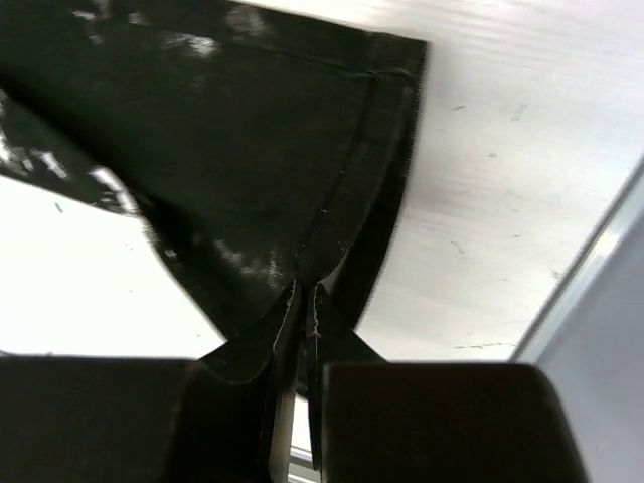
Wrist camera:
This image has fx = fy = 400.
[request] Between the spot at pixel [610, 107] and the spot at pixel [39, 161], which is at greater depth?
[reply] the spot at pixel [39, 161]
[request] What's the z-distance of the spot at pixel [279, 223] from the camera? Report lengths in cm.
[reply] 19.2 cm
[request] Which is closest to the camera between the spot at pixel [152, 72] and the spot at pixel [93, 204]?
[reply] the spot at pixel [152, 72]
